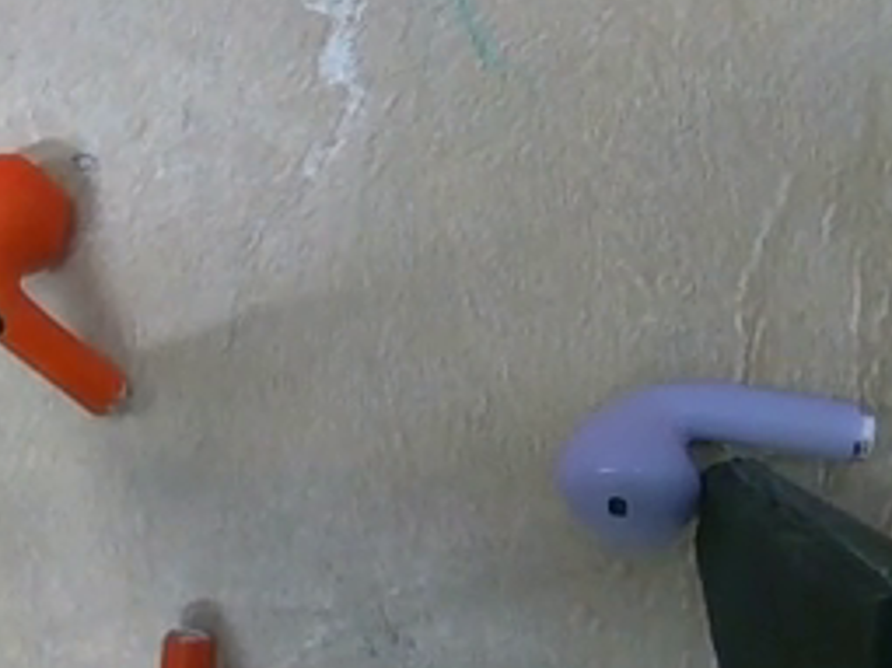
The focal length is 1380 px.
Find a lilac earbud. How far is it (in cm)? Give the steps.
Position in the image: (624, 466)
Edges: (567, 505), (813, 395)
Size in the image = sqrt((813 - 567)^2 + (505 - 395)^2) = 269 px
Actual size ≈ 2.9 cm
Distance from the camera = focal length * actual size / size in the image = 1380 * 2.9 / 269 = 14.9 cm
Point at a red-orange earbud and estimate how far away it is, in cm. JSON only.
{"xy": [1, 215], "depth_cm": 15.6}
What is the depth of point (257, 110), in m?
0.156
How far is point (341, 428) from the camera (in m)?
0.163
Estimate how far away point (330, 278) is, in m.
0.158
